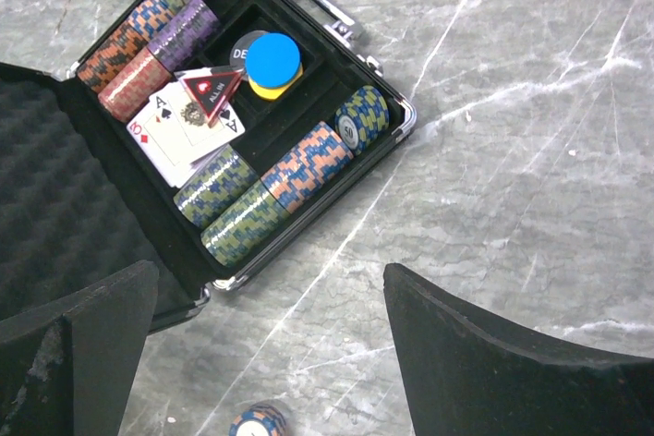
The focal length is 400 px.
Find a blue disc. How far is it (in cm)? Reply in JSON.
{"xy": [272, 62], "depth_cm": 35.7}
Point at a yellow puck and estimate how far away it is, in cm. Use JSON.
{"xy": [266, 92], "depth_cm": 36.2}
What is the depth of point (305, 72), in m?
0.344
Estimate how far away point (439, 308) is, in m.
0.096
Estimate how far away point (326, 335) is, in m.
0.322
